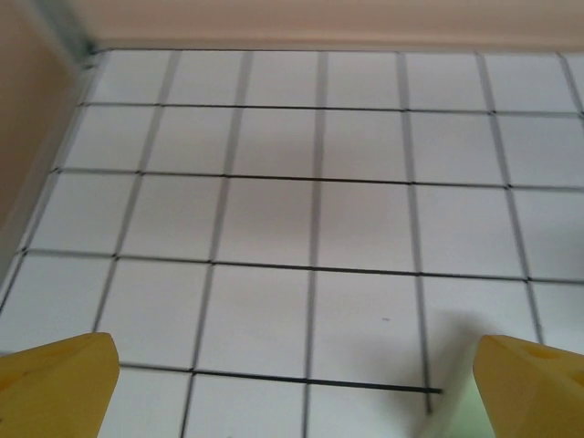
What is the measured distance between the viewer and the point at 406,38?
474mm

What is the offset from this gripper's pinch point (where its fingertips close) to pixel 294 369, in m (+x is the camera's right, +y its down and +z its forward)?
(0.002, 0.093, 0.216)

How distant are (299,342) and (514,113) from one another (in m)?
0.356

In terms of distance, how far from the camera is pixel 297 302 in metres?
0.335

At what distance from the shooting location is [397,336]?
0.317 m

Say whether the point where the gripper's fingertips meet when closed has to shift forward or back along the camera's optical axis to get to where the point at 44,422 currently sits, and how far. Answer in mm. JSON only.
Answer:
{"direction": "back", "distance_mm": 25}

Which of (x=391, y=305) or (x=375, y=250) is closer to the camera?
(x=391, y=305)

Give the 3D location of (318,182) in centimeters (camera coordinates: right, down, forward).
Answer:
(3.1, -4.2, 38.9)

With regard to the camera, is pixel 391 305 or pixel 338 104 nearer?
pixel 391 305

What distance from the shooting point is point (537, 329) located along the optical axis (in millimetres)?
314

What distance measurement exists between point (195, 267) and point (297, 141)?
7.08 inches

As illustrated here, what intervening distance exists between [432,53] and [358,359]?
39.0 centimetres

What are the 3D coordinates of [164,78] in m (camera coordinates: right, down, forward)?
(-0.164, -0.187, 0.468)

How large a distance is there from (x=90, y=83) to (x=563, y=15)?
60.5cm

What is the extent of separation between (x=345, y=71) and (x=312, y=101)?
0.065 meters

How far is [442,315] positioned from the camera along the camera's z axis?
0.323 metres

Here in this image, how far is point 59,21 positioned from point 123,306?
1.322 feet

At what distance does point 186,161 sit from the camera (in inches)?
16.09

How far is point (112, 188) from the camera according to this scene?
1.309 feet

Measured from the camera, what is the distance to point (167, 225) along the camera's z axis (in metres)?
0.375

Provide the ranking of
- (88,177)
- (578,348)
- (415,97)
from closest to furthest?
(578,348) → (88,177) → (415,97)

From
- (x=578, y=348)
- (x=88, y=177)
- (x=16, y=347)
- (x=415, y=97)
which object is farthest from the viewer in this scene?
(x=415, y=97)

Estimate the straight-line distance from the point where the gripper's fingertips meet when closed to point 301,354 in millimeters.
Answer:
236

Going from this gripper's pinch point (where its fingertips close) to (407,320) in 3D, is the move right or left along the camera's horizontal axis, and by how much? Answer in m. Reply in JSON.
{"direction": "right", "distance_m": 0.104}

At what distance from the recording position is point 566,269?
335mm

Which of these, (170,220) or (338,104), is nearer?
(170,220)

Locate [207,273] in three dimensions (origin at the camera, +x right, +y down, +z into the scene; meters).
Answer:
(-0.080, 0.051, 0.351)
